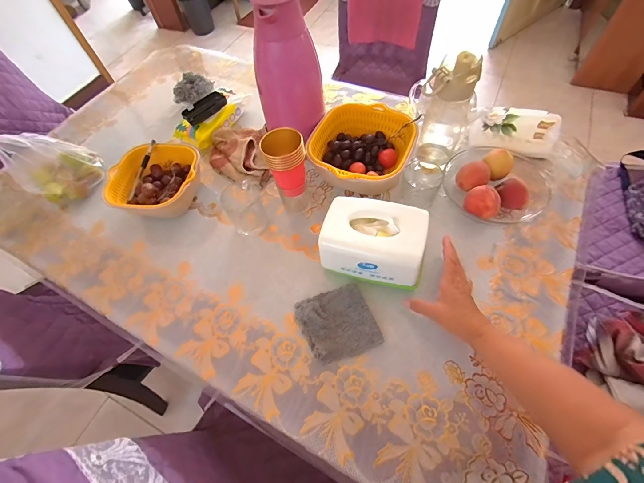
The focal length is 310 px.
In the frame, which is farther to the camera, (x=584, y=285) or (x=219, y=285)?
(x=584, y=285)

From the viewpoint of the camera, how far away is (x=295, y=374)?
49.0cm

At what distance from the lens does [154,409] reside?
1.068m

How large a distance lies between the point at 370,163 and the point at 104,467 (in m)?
0.664

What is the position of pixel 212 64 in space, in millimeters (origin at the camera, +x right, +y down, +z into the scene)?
(-346, -563, 976)

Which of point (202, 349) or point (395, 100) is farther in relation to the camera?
point (395, 100)

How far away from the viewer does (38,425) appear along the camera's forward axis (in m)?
1.051

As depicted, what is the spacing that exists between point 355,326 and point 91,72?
8.443 ft

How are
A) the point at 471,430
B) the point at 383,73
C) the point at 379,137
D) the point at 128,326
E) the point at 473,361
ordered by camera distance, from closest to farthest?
the point at 471,430 < the point at 473,361 < the point at 128,326 < the point at 379,137 < the point at 383,73

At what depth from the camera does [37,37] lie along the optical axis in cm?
178.1

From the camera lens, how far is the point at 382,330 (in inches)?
20.03

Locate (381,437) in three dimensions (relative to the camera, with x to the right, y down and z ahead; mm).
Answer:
(84, 280, 438)

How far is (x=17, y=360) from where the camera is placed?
58.3 centimetres

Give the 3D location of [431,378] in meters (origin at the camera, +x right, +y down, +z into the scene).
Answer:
(0.167, 0.210, 0.472)

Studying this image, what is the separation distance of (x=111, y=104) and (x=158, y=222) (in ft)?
1.599

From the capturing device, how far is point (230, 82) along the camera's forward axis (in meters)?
0.915

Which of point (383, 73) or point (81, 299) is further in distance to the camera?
point (383, 73)

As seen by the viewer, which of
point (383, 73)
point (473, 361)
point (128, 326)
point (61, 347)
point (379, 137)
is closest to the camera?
point (473, 361)

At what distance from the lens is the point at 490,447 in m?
0.421

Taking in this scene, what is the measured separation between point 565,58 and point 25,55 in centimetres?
331.8

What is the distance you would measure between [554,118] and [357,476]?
2.451 ft

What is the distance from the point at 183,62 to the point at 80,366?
929 mm

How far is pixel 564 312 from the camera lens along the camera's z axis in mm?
500
